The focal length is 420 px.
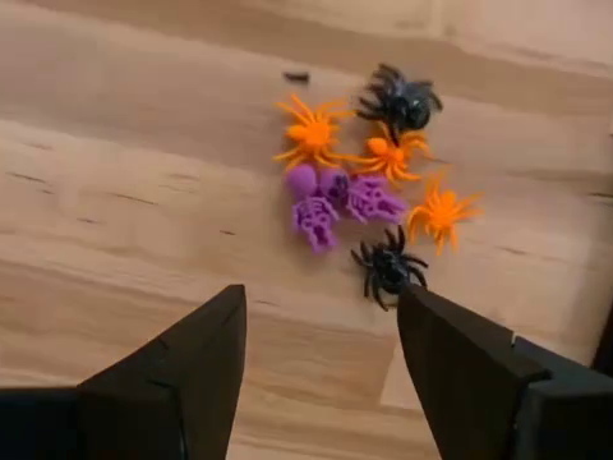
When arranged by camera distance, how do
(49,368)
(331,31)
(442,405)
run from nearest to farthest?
1. (442,405)
2. (331,31)
3. (49,368)

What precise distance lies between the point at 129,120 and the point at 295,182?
2.76 inches

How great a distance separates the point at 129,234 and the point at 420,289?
0.400ft

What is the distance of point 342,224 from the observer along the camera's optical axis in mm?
171

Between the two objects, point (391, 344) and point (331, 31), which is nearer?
point (331, 31)

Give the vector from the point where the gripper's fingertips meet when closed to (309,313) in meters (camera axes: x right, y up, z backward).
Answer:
(-0.005, -0.018, -0.068)

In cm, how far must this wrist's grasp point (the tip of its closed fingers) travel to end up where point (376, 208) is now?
6.6

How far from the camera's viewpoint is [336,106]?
162 mm

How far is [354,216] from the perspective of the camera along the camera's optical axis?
16.7cm

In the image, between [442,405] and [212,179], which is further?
[212,179]

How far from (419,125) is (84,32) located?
13.4 centimetres

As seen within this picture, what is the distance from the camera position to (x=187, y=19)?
15.4 centimetres

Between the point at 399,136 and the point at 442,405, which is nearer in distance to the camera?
the point at 442,405

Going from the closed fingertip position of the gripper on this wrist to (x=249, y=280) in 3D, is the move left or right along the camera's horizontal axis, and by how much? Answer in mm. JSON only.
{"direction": "left", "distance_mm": 30}

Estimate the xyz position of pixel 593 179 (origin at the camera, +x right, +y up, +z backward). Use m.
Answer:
(0.116, 0.020, -0.172)

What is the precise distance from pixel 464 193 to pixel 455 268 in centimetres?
3.2

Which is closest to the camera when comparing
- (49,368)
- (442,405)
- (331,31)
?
(442,405)

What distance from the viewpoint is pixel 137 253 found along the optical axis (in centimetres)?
17.0

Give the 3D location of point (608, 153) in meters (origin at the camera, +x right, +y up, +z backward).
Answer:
(0.121, 0.031, -0.170)

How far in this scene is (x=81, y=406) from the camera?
35mm

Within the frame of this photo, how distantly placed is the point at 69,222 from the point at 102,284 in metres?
0.03

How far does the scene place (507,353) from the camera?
0.225 feet

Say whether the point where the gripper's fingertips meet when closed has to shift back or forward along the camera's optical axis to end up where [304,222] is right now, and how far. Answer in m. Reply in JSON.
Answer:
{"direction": "forward", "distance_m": 0.057}

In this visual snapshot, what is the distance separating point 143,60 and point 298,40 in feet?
0.20

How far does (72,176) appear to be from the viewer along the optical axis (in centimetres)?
16.3

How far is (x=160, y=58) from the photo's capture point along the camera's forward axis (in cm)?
15.6

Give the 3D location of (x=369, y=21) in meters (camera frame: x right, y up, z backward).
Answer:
(0.024, 0.079, -0.157)
